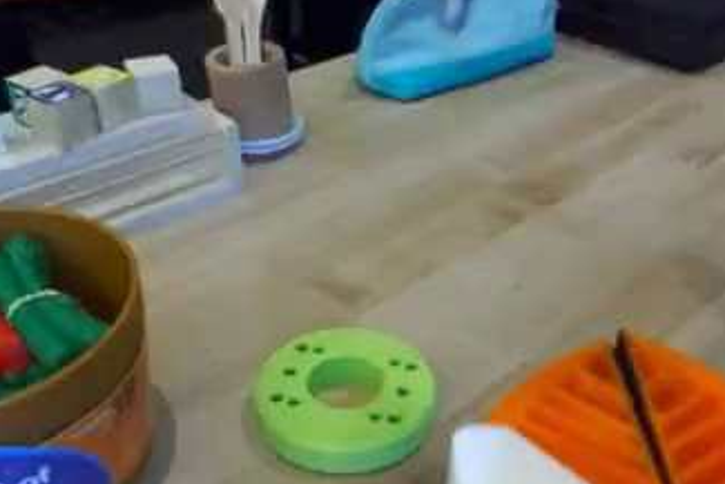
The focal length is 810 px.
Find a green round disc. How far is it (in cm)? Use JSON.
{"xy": [342, 398], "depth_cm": 40.7}
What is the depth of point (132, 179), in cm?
53.2
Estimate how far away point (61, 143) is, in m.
0.504
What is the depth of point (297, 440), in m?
0.366
